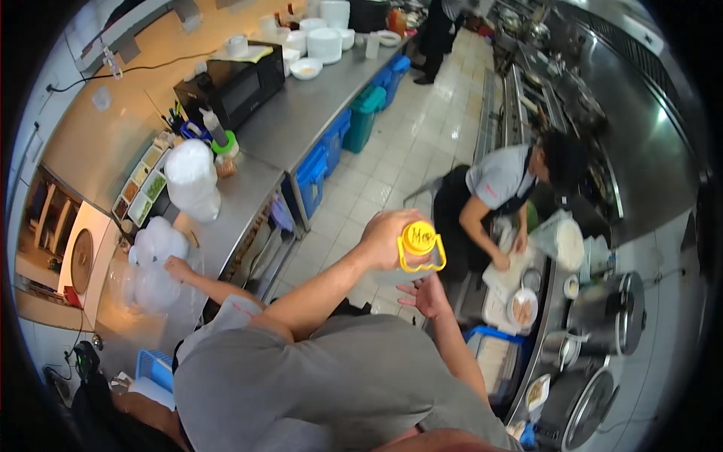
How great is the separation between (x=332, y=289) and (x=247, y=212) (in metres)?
0.528

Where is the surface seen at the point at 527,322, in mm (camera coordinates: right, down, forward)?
(833, 498, 881)

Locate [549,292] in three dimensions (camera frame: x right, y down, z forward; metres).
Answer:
(0.922, 0.336, 0.837)

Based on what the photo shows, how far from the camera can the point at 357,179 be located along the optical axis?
1.939 metres

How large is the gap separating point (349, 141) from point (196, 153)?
1.414m

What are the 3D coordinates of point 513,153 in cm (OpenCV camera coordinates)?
(60.9, -29.2, 76.4)

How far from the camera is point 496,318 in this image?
96.9cm

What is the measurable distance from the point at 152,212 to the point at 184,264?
44.7 centimetres

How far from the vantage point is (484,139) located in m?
2.490

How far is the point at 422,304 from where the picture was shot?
599 millimetres

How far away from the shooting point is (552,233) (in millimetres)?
951

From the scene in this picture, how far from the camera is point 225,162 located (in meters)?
0.763

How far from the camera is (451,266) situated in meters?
1.416

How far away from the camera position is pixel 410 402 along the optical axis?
17.7 cm

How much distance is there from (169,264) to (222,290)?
217 millimetres

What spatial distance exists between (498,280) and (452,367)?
0.776 m

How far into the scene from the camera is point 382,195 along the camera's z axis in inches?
76.11

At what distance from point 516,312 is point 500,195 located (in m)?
0.617
